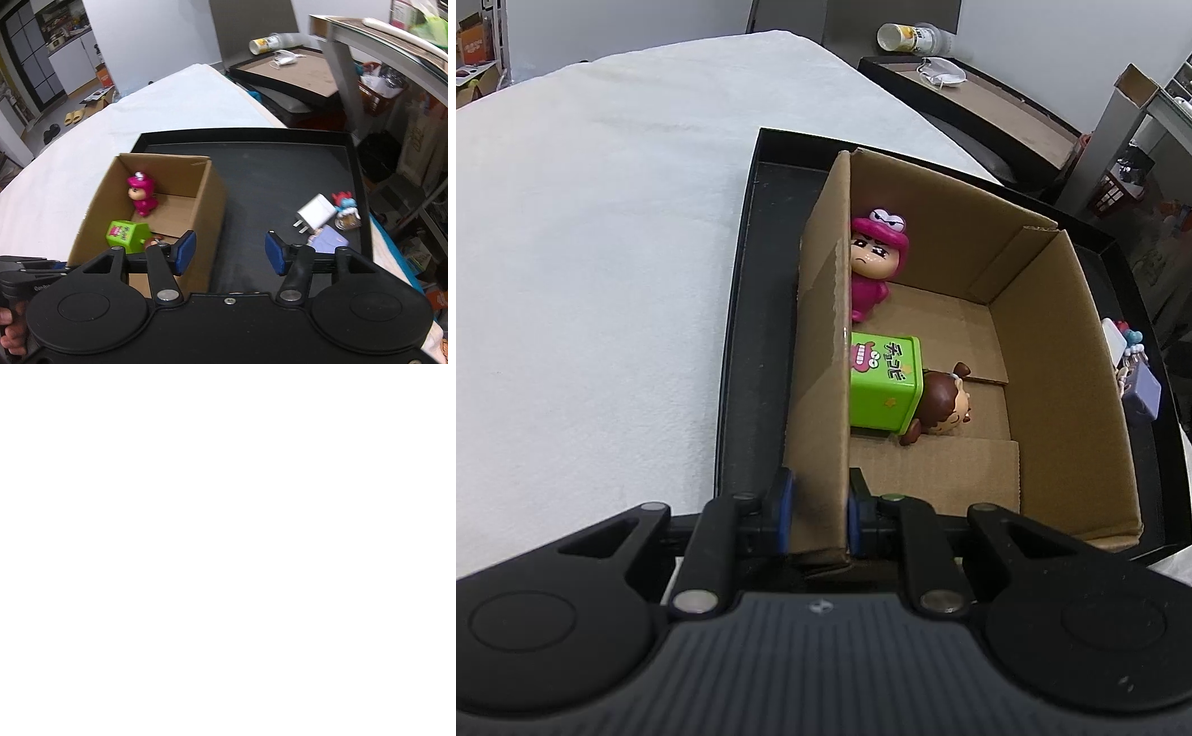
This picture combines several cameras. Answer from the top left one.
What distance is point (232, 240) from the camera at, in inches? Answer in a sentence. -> In camera coordinates, point (232, 240) has a depth of 11.4 in.
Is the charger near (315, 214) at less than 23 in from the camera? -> yep
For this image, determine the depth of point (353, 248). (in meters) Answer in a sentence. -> Looking through the camera, point (353, 248) is about 0.253 m away.
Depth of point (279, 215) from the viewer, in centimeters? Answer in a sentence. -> From where the picture was taken, point (279, 215) is about 29.9 cm away.
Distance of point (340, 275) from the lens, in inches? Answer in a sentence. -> From the lens, point (340, 275) is about 2.5 in away.
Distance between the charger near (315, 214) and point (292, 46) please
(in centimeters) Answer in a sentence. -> A string stretched from the charger near (315, 214) to point (292, 46) would measure 77.3 cm.
